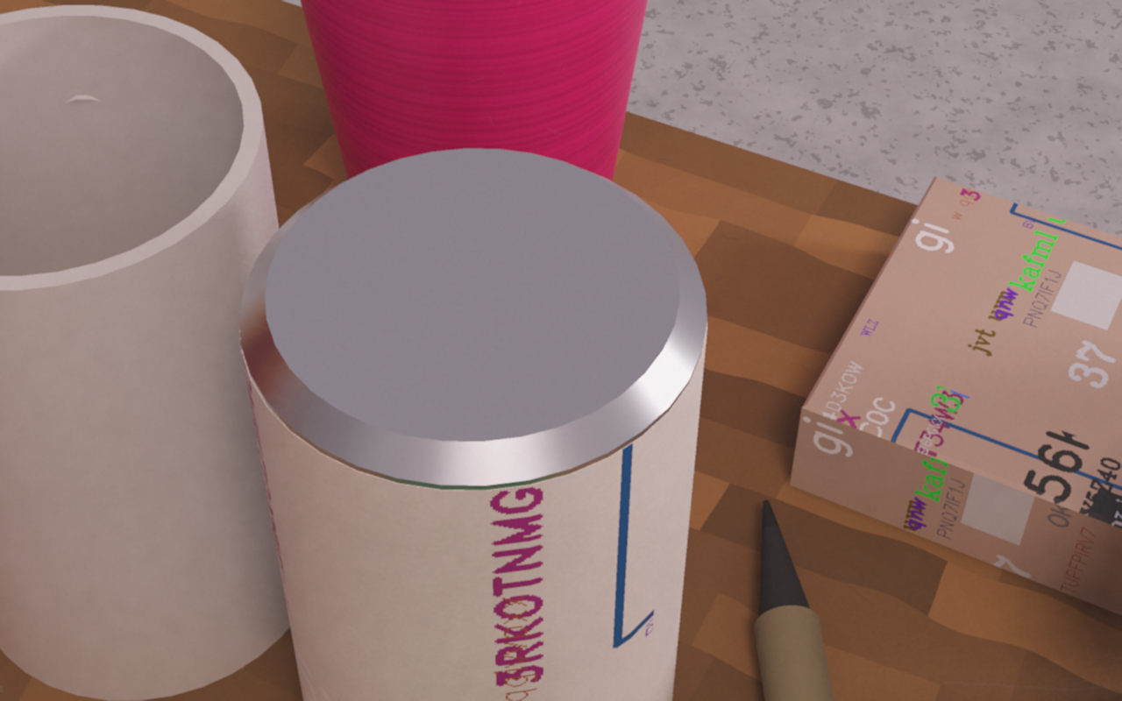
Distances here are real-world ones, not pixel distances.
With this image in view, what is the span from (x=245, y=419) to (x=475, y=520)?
85 mm

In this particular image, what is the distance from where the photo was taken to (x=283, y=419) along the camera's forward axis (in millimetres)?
242

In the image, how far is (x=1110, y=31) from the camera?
1.77 m

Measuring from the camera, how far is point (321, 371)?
24.3cm

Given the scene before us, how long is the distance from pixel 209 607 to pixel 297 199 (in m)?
0.14

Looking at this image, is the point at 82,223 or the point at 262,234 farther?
the point at 82,223

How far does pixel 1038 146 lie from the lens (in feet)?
5.42

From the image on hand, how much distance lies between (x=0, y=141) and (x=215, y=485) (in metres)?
0.07

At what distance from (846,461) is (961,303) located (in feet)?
0.15

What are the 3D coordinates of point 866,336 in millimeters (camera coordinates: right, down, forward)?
(64, -3, 380)

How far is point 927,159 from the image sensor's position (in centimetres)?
164.0

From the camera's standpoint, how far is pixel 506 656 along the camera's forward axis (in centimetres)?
26.4

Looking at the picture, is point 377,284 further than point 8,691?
No

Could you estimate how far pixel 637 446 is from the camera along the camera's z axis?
24.3 centimetres

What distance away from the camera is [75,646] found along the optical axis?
0.34 meters

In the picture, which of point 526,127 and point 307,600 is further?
point 526,127

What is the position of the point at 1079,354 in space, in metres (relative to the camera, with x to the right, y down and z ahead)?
(0.107, 0.001, 0.377)
